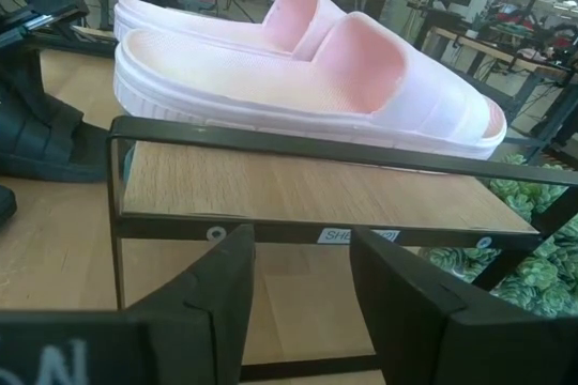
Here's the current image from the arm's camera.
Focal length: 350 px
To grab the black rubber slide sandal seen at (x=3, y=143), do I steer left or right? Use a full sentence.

In this image, the black rubber slide sandal seen at (x=3, y=143) sits on the gripper's left.

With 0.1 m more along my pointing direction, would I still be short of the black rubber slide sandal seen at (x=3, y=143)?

yes

